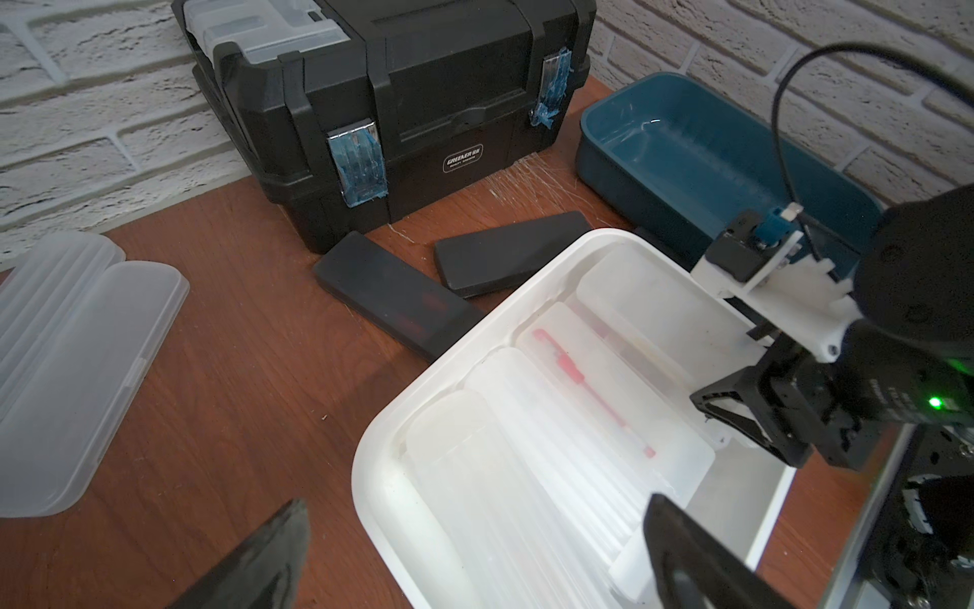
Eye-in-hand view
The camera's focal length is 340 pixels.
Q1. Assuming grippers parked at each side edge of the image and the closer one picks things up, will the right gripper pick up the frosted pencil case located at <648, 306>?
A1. yes

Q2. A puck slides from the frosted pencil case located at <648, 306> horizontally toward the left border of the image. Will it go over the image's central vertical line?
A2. yes

